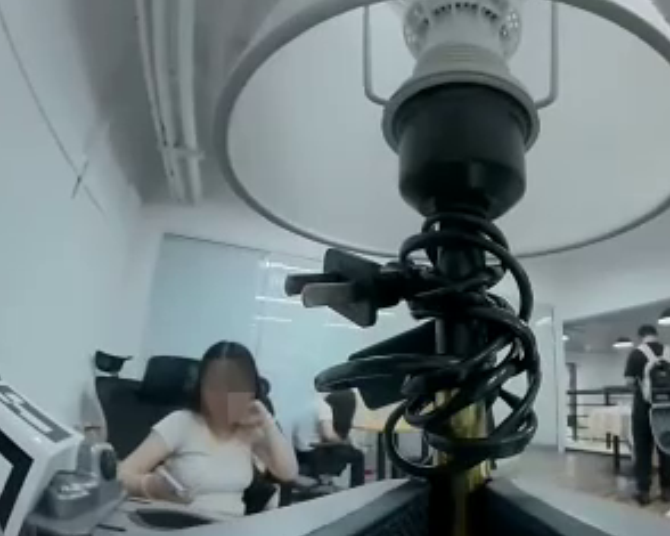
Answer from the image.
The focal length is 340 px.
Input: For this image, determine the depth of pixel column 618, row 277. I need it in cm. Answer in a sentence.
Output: Seen from the camera, pixel column 618, row 277 lies at a depth of 354 centimetres.
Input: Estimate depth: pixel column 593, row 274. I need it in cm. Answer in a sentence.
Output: Pixel column 593, row 274 appears at a camera distance of 393 centimetres.
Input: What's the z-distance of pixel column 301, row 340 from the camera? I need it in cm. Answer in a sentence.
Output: Pixel column 301, row 340 has a depth from the camera of 343 centimetres.
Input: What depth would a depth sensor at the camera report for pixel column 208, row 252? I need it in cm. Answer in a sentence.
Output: From the lens, pixel column 208, row 252 is about 352 centimetres away.
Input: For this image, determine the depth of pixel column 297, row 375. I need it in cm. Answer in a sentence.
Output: Looking through the camera, pixel column 297, row 375 is about 333 centimetres away.
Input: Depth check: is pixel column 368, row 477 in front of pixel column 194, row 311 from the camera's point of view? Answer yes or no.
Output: Yes.
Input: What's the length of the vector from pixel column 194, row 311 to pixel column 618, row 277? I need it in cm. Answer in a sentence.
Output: A straight line from pixel column 194, row 311 to pixel column 618, row 277 would be 503 centimetres long.
